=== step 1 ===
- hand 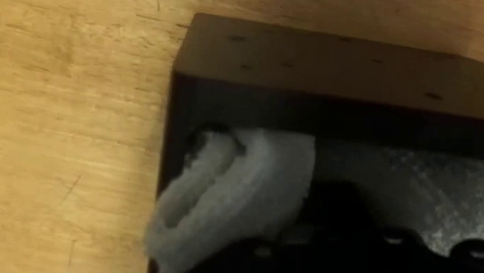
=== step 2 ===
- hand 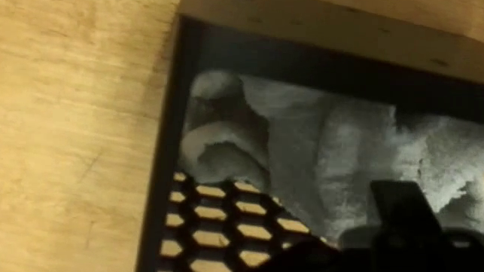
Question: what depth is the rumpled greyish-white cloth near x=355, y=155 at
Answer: 16.4 cm.

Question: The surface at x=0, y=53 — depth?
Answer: 25.3 cm.

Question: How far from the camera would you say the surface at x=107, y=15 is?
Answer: 24.9 cm.

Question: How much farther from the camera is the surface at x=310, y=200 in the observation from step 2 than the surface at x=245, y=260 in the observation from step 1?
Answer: 5.7 cm.

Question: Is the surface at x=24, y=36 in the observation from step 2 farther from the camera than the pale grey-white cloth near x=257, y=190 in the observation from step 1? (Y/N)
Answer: Y.

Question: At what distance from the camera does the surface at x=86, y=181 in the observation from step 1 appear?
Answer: 26.5 cm.

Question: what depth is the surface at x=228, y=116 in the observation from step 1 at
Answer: 11.2 cm.

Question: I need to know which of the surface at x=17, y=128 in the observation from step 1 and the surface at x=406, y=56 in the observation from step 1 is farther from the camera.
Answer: The surface at x=17, y=128 in the observation from step 1.

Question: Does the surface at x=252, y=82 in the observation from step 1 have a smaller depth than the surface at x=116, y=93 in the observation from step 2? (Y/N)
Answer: Y.

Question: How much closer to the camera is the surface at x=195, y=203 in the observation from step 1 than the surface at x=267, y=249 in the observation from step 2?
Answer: 6.3 cm.

